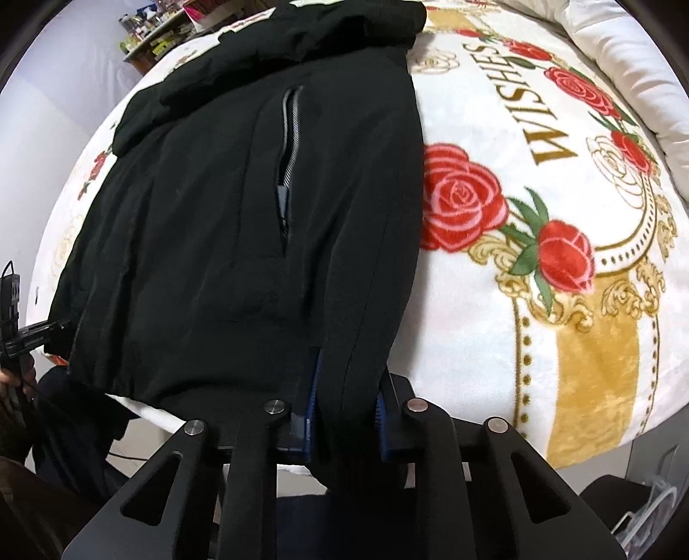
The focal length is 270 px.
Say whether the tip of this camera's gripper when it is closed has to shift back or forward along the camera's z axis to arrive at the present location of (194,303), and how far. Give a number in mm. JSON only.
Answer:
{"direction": "forward", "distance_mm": 20}

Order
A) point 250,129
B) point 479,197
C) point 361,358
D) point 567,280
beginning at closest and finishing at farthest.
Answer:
1. point 361,358
2. point 567,280
3. point 479,197
4. point 250,129

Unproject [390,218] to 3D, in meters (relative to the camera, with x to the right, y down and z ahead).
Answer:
(0.022, -0.032, 0.115)

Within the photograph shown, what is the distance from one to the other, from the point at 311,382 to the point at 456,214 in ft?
0.43

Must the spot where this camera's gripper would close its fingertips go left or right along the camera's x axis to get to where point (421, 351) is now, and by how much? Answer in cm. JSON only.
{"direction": "right", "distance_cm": 4.1}

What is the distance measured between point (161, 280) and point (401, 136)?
0.632 ft

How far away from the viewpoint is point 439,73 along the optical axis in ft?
0.68

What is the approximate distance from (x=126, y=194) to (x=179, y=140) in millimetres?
95

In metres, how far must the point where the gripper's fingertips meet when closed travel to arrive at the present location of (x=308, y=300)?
0.04

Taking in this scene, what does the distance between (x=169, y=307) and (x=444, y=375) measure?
17.9cm

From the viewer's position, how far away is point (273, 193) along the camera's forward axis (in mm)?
153

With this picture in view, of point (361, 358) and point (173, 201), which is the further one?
point (173, 201)

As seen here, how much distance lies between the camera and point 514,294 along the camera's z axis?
0.13 meters

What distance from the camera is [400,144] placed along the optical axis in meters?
0.14

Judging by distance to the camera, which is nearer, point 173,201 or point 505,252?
point 505,252

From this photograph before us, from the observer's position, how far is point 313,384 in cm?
9.1

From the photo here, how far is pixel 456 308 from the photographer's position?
13.5 cm

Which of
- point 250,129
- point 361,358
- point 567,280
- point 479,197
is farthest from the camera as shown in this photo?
point 250,129

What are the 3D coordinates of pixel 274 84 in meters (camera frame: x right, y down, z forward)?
(-0.070, -0.209, 0.205)

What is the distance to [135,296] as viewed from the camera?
0.563ft

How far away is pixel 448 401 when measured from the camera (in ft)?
0.39

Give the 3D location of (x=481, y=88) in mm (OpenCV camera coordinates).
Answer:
(143, -208, 186)

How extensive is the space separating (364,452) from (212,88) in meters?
0.40

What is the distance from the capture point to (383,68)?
17.8 cm

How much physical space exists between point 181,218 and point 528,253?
243 millimetres

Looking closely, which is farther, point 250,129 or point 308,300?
point 250,129

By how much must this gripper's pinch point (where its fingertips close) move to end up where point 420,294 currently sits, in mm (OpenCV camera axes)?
(42, -34, 13)
